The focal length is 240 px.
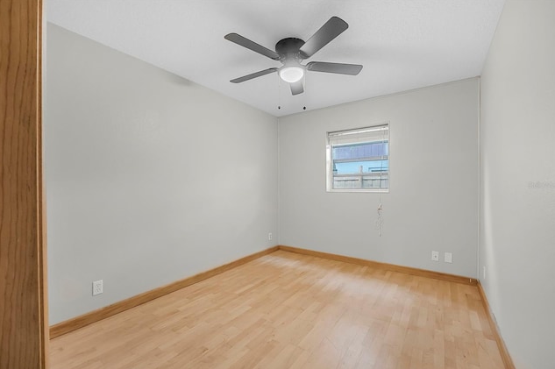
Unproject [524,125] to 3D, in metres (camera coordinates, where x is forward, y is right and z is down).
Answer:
(1.27, 1.31, -0.31)

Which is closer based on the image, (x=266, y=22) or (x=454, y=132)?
(x=266, y=22)

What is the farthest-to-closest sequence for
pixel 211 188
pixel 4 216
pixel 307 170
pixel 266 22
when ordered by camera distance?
1. pixel 307 170
2. pixel 211 188
3. pixel 266 22
4. pixel 4 216

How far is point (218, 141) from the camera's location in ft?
10.6

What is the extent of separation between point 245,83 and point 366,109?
68.3 inches

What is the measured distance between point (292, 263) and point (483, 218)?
233 centimetres

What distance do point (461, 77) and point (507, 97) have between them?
145cm

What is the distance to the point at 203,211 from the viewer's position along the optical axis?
3.01 meters

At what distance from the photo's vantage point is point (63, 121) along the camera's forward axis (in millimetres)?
1895

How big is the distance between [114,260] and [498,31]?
3.62m

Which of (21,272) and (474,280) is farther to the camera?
(474,280)

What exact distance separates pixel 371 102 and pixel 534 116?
2.39 metres

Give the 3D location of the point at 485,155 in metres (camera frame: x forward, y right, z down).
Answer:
(2.36, 2.03, -0.28)

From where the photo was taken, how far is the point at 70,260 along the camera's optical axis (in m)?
1.92

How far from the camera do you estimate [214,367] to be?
1.53 meters

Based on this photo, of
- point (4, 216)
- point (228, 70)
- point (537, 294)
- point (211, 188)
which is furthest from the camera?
point (211, 188)

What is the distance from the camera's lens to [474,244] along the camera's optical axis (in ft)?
8.93

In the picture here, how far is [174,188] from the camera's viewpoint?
106 inches

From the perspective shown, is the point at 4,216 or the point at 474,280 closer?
the point at 4,216

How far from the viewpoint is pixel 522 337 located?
1286mm

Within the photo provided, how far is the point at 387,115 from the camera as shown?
327cm

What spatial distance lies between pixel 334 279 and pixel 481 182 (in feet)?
6.33

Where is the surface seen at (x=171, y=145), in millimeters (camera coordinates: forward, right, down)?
(2658, -1159, -432)
